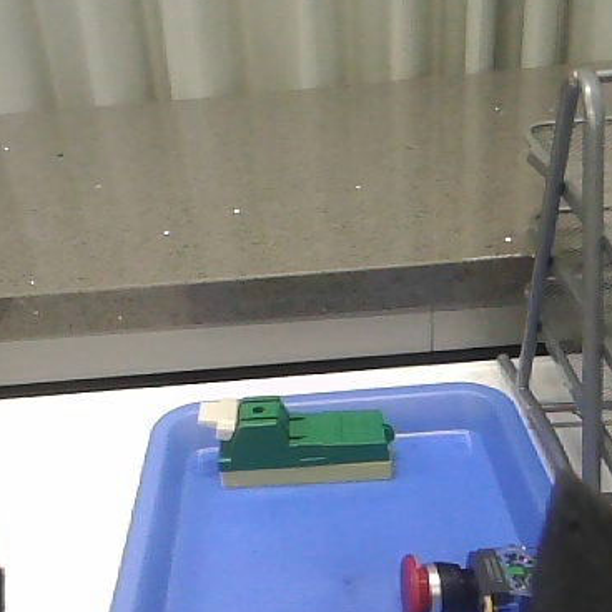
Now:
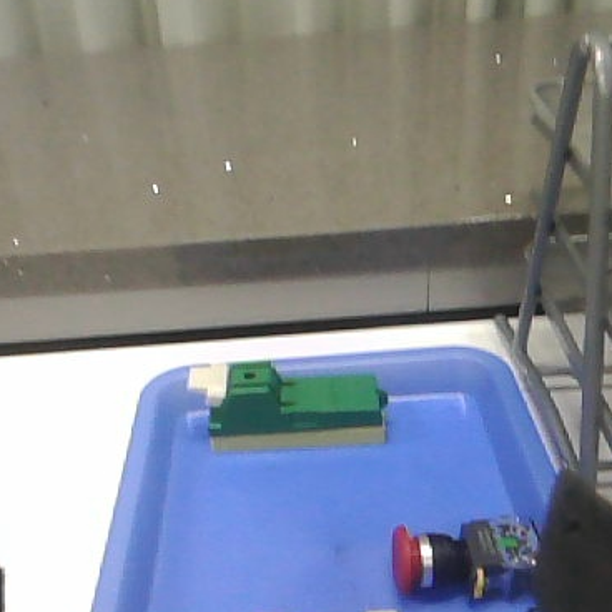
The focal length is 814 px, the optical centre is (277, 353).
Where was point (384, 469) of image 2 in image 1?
[392, 501]
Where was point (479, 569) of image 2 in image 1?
[487, 597]
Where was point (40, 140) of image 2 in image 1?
[55, 189]
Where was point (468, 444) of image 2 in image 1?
[474, 477]
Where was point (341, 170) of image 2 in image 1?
[346, 213]
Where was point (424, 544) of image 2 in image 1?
[433, 573]
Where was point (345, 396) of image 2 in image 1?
[352, 429]
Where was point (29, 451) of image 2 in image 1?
[41, 487]
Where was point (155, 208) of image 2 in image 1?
[166, 251]
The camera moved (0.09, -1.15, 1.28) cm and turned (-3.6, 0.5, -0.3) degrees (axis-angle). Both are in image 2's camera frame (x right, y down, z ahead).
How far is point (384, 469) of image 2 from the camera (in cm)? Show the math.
In image 1: (392, 501)
Lens distortion: small
With the camera's turn undone = (392, 501) rotated by (3.6, -0.5, 0.3) degrees = (383, 449)
Shift in y = 449 - 469 = -20 px
Pixels from centre = 449 - 353 = 96 px
Depth = (focal length · move down - pixels from centre · move ahead) / shift = (814 · (-1.15) - 96 · 1.28) / (-20) = (-936.1 - 122.88) / (-20) = -1058.98 / (-20) = 52.9 cm
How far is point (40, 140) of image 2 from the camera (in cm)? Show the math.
In image 1: (55, 189)
Lens distortion: small
With the camera's turn undone = (55, 189) rotated by (3.6, -0.5, 0.3) degrees = (45, 133)
Shift in y = 133 - 140 = -7 px, too small to triangulate
Estimated depth ≈ 82.5 cm
